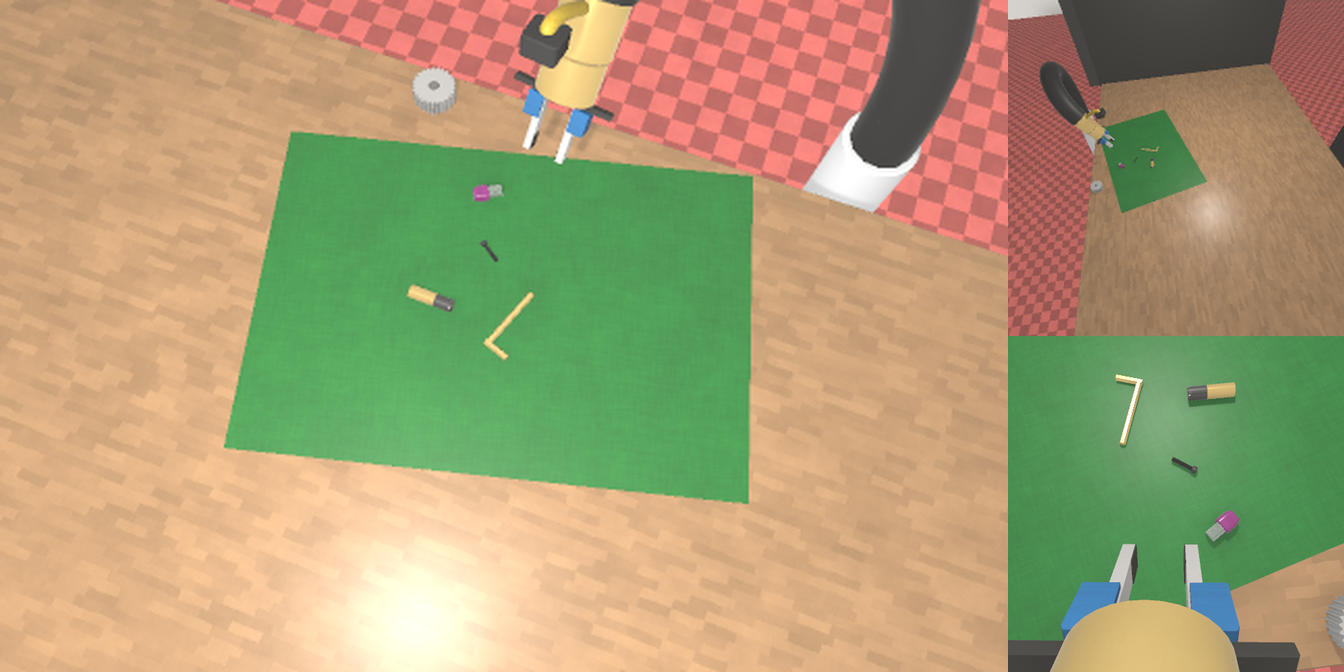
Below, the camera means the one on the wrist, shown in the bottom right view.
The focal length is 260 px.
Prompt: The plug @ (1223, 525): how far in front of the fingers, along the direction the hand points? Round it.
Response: ~8 centimetres.

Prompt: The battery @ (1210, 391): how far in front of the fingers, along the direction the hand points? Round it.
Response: ~16 centimetres.

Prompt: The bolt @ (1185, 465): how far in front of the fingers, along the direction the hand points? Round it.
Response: ~12 centimetres.

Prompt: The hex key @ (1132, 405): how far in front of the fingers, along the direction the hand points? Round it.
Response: ~16 centimetres.

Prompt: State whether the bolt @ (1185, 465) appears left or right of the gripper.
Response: Right.

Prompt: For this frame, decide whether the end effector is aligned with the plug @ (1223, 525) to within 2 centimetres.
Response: No.

